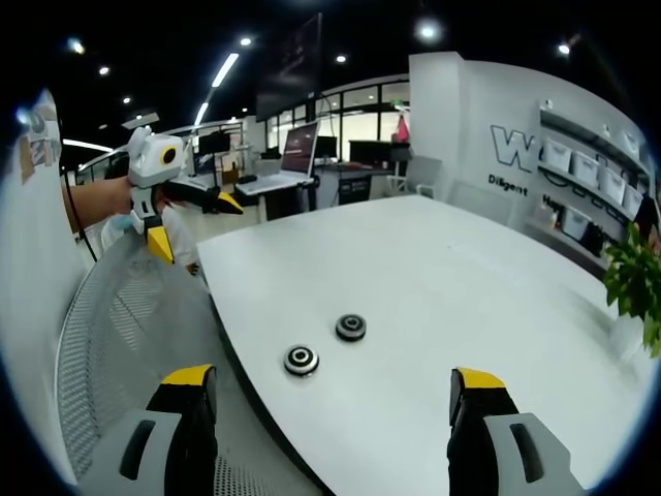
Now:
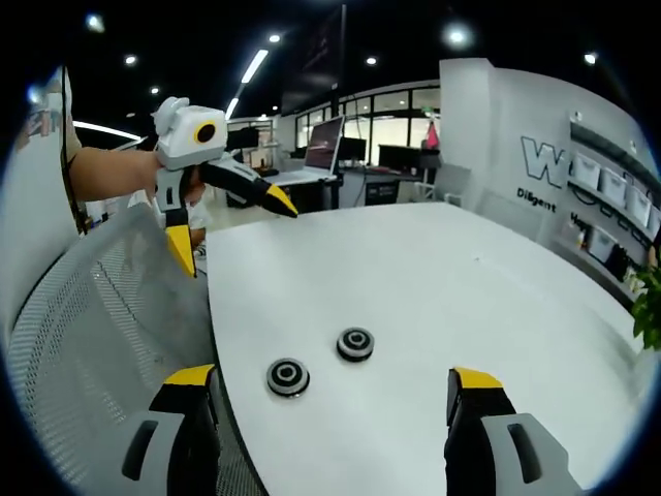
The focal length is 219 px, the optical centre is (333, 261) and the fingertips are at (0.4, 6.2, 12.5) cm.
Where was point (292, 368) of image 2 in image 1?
[305, 352]
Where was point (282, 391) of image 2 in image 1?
[298, 371]
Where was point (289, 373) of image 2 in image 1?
[302, 356]
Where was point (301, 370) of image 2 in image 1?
[311, 353]
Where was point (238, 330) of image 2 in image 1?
[247, 322]
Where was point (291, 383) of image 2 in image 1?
[305, 364]
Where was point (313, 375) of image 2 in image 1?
[321, 356]
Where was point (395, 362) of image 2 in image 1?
[385, 339]
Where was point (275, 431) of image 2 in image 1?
[297, 405]
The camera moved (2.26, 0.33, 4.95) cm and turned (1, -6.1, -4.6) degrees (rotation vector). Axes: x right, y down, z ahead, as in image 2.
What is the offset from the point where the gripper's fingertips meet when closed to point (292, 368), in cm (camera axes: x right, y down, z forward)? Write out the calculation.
In image 1: (305, 352)
Lens distortion: small
Corrected for the turn = (305, 352) rotated by (-1, 6.1, 4.6) degrees = (321, 354)
Shift in x = 321 - 292 = 29 px
Pixels from centre = 321 - 333 = -12 px
Depth = (focal length · move right - pixels from centre · move ahead) / shift = (219 · 2.26 - (-12) · 4.95) / 29 = (494.94 - (-59.4)) / 29 = 554.34 / 29 = 19.1 cm
Right of the camera ≈ -3.9 cm
Down from the camera ≈ 10.3 cm
Offset = (right, down, depth) - fingertips = (-3.9, 10.3, 19.1) - (0.4, 6.2, 12.5) = (-4.3, 4.1, 6.6) cm
Is that point where the fingertips would close? no
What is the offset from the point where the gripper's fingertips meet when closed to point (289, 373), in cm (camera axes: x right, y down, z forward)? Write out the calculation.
In image 1: (302, 356)
Lens distortion: significant, but it mostly cancels in the depth
Corrected for the turn = (302, 356) rotated by (-1, 6.1, 4.6) degrees = (318, 358)
Shift in x = 318 - 289 = 29 px
Pixels from centre = 318 - 333 = -15 px
Depth = (focal length · move right - pixels from centre · move ahead) / shift = (219 · 2.26 - (-15) · 4.95) / 29 = (494.94 - (-74.25)) / 29 = 569.19 / 29 = 19.6 cm
Right of the camera ≈ -4.4 cm
Down from the camera ≈ 11.2 cm
Offset = (right, down, depth) - fingertips = (-4.4, 11.2, 19.6) - (0.4, 6.2, 12.5) = (-4.8, 5.0, 7.1) cm
Is that point where the fingertips would close? no
